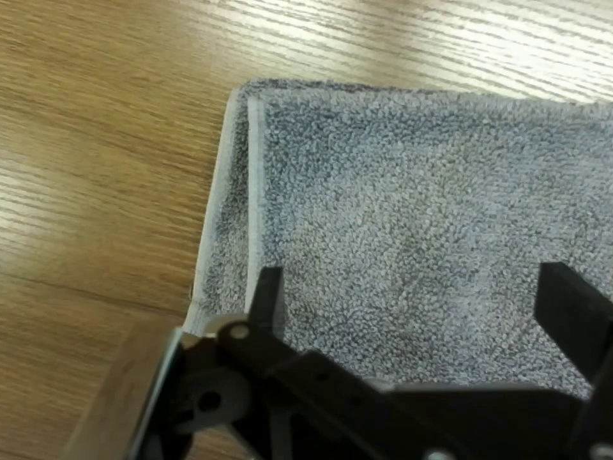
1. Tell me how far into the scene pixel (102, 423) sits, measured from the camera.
3.4 inches
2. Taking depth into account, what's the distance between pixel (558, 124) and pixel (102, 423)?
8.4 inches
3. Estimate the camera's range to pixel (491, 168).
8.5 inches
